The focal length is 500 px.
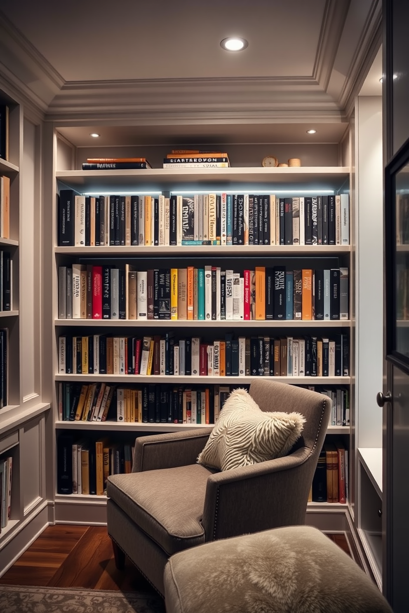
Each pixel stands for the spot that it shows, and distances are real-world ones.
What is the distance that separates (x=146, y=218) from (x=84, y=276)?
50 centimetres

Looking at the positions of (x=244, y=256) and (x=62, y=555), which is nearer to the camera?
(x=62, y=555)

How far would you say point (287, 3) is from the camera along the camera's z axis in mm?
1932

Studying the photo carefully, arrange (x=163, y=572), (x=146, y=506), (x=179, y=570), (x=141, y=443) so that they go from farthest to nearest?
1. (x=141, y=443)
2. (x=146, y=506)
3. (x=163, y=572)
4. (x=179, y=570)

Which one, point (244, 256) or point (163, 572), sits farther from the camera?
point (244, 256)

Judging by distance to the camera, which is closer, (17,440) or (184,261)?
(17,440)

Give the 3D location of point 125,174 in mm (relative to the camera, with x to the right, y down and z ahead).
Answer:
(-442, -740, 2783)

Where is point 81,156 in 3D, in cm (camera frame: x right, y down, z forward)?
(-79, -96, 319)

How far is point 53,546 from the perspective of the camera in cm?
260

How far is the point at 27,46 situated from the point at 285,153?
5.14 ft

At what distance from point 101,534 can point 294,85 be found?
2643 mm

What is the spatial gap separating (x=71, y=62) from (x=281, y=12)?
40.8 inches

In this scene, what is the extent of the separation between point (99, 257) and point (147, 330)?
551 mm

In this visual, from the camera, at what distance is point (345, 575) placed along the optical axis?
4.16 feet

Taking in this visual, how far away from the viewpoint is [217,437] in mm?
2240

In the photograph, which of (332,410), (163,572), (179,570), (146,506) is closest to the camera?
(179,570)

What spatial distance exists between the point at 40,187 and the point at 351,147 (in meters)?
1.73

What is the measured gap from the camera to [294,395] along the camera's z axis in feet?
7.32

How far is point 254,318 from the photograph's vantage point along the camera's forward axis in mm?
2807

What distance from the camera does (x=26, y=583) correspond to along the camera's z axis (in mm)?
2264

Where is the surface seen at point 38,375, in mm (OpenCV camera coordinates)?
(-944, 394, 2832)

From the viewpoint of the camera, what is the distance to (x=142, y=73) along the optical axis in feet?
8.25

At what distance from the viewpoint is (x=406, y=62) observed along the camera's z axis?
143 cm
